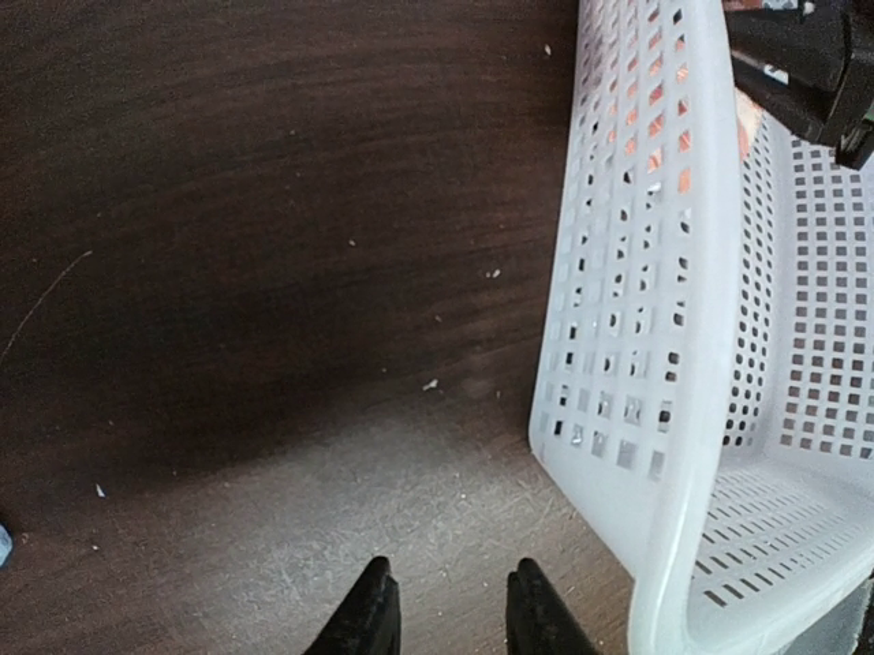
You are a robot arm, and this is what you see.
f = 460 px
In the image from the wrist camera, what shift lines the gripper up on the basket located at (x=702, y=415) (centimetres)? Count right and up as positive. +4.0, +4.9
